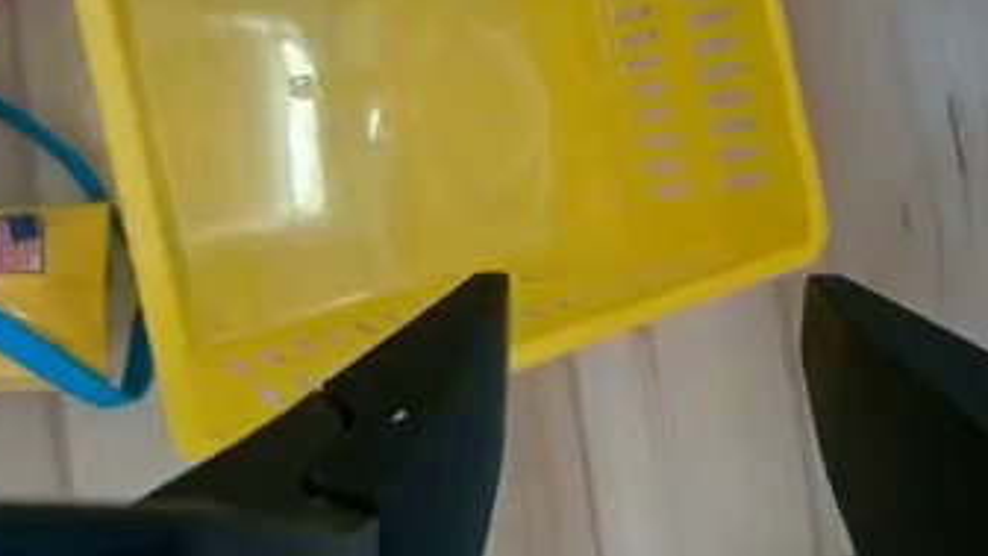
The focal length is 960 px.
Question: The yellow tray @ (433, 16) is to the right of the end effector, true? Answer yes or no.
Answer: No

Question: how much further forward from the jaw tips to the yellow tray @ (433, 16)
Answer: 14.7 centimeters

